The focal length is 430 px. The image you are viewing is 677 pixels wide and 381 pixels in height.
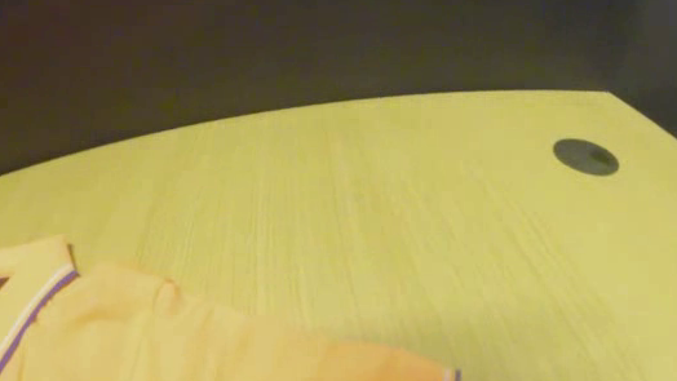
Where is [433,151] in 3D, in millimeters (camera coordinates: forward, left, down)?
(268, -62, -30)

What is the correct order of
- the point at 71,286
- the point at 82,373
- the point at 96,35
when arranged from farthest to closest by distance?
the point at 96,35 > the point at 71,286 > the point at 82,373

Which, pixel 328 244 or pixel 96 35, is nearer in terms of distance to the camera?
pixel 328 244

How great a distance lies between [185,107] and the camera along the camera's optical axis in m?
0.342

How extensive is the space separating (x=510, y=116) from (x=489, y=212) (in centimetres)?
13.8

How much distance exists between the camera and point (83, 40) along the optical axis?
0.906 ft

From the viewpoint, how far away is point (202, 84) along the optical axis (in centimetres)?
33.1

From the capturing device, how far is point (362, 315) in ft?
0.544

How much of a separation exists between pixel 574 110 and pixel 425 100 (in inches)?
5.27

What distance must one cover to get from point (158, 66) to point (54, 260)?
0.635 feet

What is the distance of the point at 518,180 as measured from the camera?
0.236m

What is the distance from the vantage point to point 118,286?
0.608ft

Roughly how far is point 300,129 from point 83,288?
7.71 inches

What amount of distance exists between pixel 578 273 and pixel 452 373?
0.088 meters

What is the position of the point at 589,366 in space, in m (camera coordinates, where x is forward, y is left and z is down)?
(0.130, -0.101, 0.077)

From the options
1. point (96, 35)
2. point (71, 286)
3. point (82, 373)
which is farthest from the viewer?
point (96, 35)

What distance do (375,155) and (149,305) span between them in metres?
0.171

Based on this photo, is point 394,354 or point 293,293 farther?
point 293,293

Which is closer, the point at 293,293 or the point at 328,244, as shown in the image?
the point at 293,293

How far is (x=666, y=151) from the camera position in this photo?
0.846 ft

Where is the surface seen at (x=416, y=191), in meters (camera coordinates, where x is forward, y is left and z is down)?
(0.233, -0.044, 0.000)

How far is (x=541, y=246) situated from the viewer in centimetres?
18.8

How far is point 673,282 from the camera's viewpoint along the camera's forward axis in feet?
0.511
